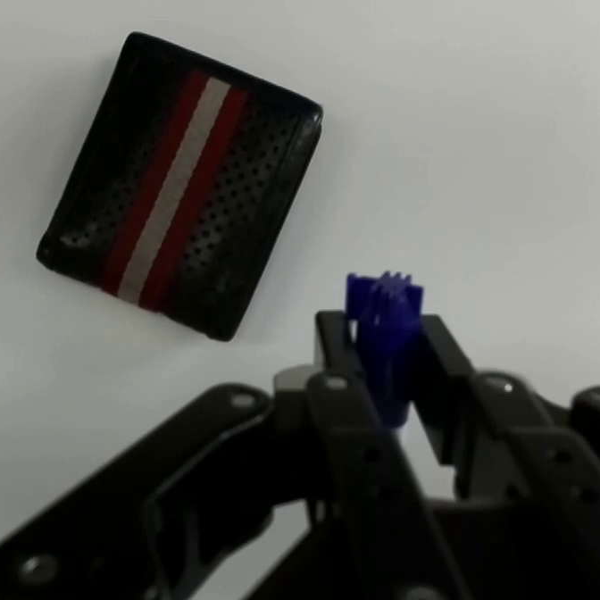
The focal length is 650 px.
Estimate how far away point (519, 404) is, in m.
0.120
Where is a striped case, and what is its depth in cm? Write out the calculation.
Location: (192, 163)
Edges: (132, 302), (231, 68)
Size in pixels = √((231 − 132)² + (302 − 68)²) = 254 px
Actual size ≈ 10.3 cm
Distance from the camera = focal length × actual size / size in pixels = 650 × 10.3 / 254 = 26.4 cm
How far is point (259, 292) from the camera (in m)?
0.292
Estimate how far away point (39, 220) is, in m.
0.286
